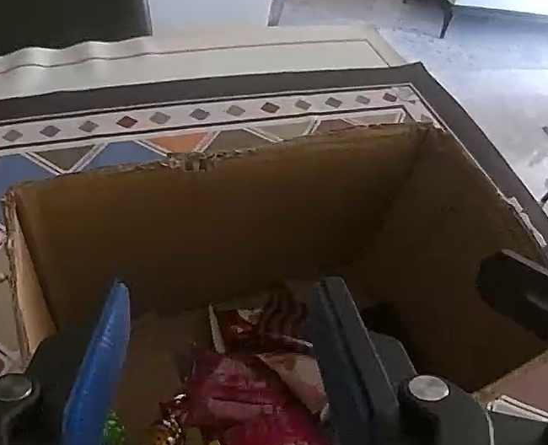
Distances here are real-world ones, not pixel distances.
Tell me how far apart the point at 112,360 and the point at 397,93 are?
0.530 metres

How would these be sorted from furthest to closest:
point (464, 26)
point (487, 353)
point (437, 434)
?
point (464, 26), point (487, 353), point (437, 434)

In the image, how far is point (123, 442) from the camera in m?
0.278

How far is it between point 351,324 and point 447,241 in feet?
0.703

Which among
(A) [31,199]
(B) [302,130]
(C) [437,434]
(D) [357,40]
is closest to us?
(C) [437,434]

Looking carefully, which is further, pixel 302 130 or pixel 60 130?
pixel 302 130

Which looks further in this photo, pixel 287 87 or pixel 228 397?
pixel 287 87

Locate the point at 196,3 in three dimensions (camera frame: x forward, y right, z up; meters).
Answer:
(1.359, -0.214, 0.616)

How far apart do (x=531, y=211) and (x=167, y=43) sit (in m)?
0.440

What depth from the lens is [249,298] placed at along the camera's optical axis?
35.7cm

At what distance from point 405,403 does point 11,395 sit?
0.216 ft

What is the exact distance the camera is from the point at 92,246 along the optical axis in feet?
0.815

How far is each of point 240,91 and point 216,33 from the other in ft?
0.394

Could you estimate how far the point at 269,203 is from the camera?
0.279m

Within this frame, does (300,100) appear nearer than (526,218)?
No

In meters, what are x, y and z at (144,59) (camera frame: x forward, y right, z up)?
(0.535, -0.141, 0.178)

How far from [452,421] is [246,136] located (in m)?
0.423

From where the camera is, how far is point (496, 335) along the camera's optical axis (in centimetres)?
27.1

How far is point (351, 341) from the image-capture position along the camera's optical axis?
0.099m

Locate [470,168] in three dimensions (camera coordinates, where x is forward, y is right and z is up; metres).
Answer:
(0.270, 0.109, 0.027)

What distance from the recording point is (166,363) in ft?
1.037

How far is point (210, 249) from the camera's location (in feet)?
0.960

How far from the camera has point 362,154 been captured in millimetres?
278
